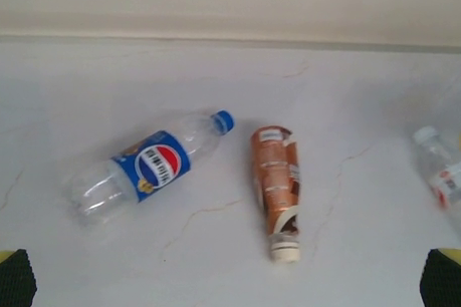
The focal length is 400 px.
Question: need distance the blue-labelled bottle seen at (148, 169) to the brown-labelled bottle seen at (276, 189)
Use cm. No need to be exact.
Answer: 15 cm

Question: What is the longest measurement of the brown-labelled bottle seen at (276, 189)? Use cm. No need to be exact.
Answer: 16 cm

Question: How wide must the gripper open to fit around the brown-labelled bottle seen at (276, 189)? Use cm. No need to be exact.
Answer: 5 cm

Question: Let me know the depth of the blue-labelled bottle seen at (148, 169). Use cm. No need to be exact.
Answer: 44 cm

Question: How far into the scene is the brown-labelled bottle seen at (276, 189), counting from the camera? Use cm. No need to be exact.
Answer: 47 cm

